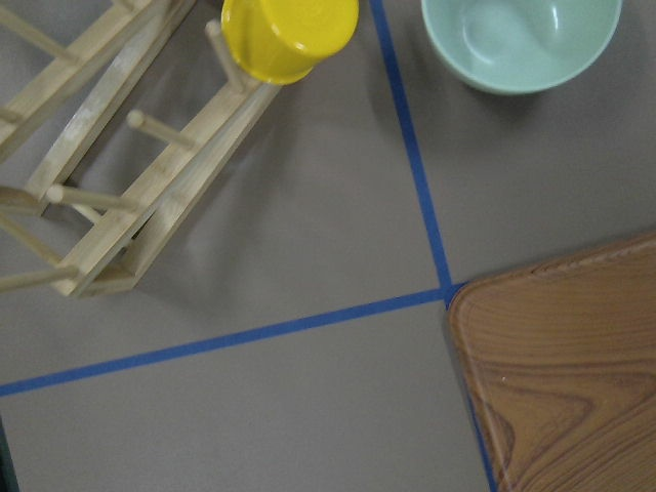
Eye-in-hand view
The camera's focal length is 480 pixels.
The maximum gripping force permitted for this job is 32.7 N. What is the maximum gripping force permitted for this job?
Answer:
The maximum permitted gripping force is 32.7 N.
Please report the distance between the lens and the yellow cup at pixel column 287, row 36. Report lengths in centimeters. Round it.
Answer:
29 cm.
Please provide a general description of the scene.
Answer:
The photo shows a grey surface divided by lines of blue tape, viewed from above. A wooden rack with pegs and a yellow cup are at the upper left, and a pale green bowl is at the upper right. A brown board or tray with a wood-grain pattern occupies the lower right.
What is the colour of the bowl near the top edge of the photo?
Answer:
Pale mint green.
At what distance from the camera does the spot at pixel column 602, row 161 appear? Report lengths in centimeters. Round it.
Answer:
38 cm.
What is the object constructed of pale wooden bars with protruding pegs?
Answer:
It appears to be a wooden drying rack.
